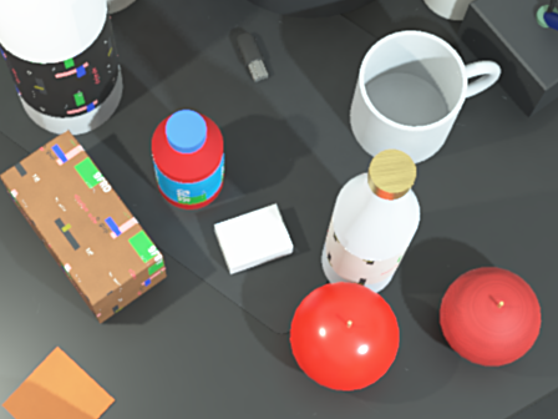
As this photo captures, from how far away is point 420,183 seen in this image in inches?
43.39

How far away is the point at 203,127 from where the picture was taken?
3.223 ft

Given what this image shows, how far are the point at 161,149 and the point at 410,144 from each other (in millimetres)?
201

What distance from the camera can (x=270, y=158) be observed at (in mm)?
1102

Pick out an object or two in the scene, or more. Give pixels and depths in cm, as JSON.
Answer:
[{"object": "bottle", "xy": [373, 222], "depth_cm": 91.2}, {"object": "box", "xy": [85, 226], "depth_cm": 100.8}]

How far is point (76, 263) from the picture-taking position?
3.280ft

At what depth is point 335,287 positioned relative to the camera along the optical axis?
1.010 m

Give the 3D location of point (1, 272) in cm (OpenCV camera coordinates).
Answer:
(-22.7, 5.2, 106.6)

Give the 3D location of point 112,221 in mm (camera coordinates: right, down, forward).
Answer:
(-128, 9, 1010)

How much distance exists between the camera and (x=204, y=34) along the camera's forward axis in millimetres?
1132

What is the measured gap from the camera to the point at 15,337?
1052 millimetres

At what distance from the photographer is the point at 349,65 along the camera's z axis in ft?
3.702
